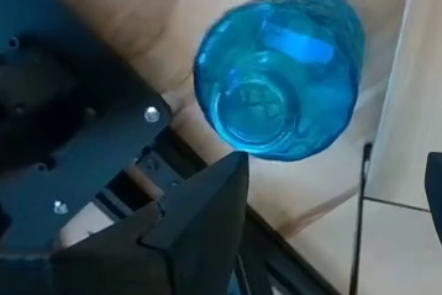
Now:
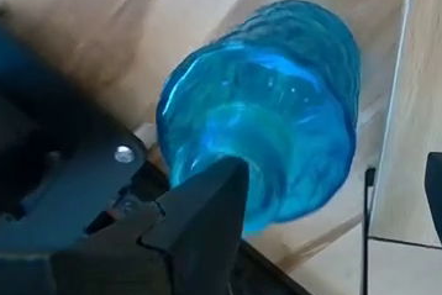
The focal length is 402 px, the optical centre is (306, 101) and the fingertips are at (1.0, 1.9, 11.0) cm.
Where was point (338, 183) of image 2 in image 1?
[337, 132]
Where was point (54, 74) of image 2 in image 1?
[95, 40]
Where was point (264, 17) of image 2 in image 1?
out of view
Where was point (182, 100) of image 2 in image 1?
[216, 49]
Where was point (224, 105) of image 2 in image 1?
[252, 52]
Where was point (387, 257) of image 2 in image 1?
[380, 220]
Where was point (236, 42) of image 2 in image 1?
[265, 5]
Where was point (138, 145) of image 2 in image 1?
[165, 107]
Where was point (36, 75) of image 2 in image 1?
[79, 40]
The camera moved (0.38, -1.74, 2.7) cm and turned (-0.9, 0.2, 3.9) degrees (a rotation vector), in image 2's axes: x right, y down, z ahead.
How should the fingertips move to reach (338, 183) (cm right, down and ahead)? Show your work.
Same point in image 1: (337, 132)
Lens distortion: small
Without the rotation = (337, 132) rotated by (0.9, -0.2, -3.9) degrees = (337, 124)
Disparity in y = 124 - 183 = -59 px
Pixels from centre = 124 - 101 = 23 px
Depth = (focal length · move down - pixels from centre · move ahead) / disparity = (402 · (-1.74) - 23 · 2.7) / (-59) = (-699.48 - 62.1) / (-59) = -761.58 / (-59) = 12.9 cm
Right of the camera = (x - centre x) · depth / focal length = (338 - 306) · 12.9 / 402 = 1.0 cm
Down from the camera = (y - centre y) · depth / focal length = (183 - 101) · 12.9 / 402 = 2.6 cm
From the fingertips = (right, down, depth) - fingertips = (1.0, 2.6, 12.9) - (1.0, 1.9, 11.0) = (0.0, 0.7, 1.9) cm
Is that point where the fingertips would close? no
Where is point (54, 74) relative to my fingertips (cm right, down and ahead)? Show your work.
Same point in image 1: (95, 40)
Lens distortion: small
Without the rotation = (95, 40) rotated by (0.9, -0.2, -3.9) degrees = (89, 48)
Disparity in x = 89 - 54 = 35 px
Pixels from centre = 89 - 306 = -217 px
Depth = (focal length · move right - pixels from centre · move ahead) / disparity = (402 · 0.38 - (-217) · 2.7) / 35 = (152.76 - (-585.9)) / 35 = 738.66 / 35 = 21.1 cm
Right of the camera ≈ -13.4 cm
Down from the camera ≈ -1.4 cm
From the fingertips = (right, down, depth) - fingertips = (-13.4, -1.4, 21.1) - (1.0, 1.9, 11.0) = (-14.4, -3.3, 10.1) cm
Is that point where the fingertips would close? no
